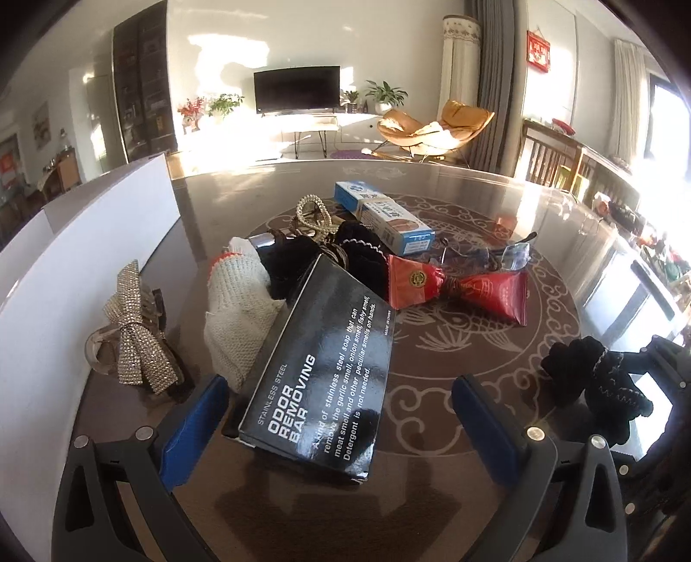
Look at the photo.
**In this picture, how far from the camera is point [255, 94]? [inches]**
~81.6 inches

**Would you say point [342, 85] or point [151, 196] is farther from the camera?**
Point [342, 85]

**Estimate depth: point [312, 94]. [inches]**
~84.2 inches

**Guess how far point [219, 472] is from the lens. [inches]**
~4.7 inches

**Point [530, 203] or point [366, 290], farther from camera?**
Point [530, 203]

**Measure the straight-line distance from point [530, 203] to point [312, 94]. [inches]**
~104.0 inches

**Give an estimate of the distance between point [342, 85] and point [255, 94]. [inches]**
~35.8 inches

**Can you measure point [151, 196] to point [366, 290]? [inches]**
~11.3 inches

